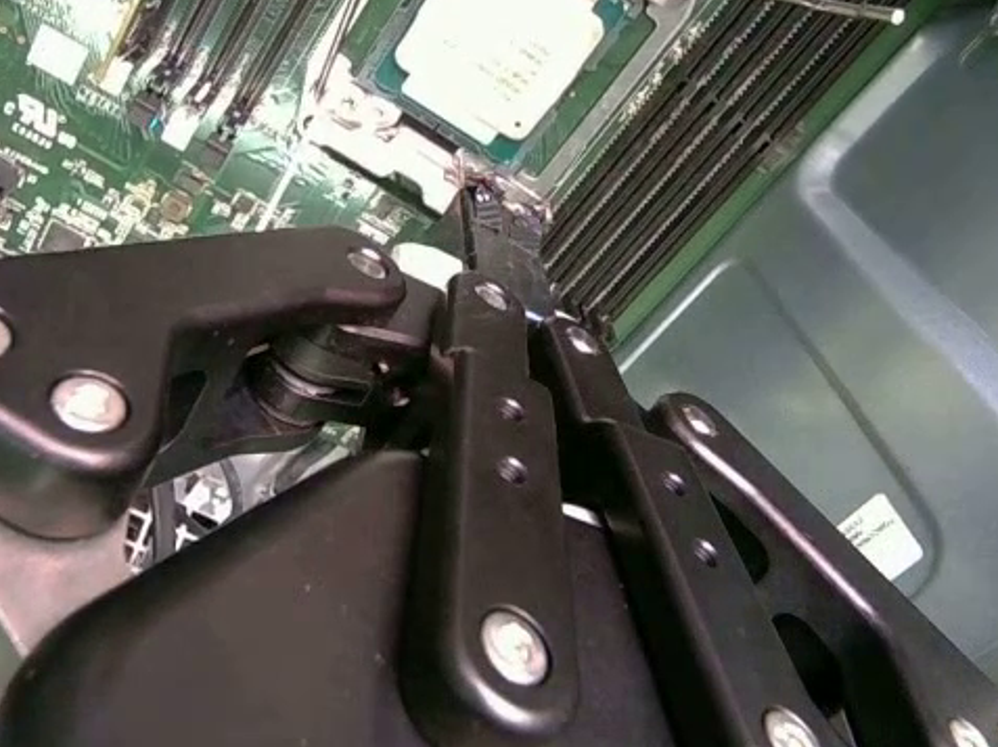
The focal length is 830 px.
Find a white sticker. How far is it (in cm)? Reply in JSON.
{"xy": [875, 528], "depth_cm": 15.8}
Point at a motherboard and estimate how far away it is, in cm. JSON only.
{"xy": [99, 13], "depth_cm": 21.4}
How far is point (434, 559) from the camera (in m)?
0.072
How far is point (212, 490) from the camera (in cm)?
31.3
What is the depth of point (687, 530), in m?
0.089
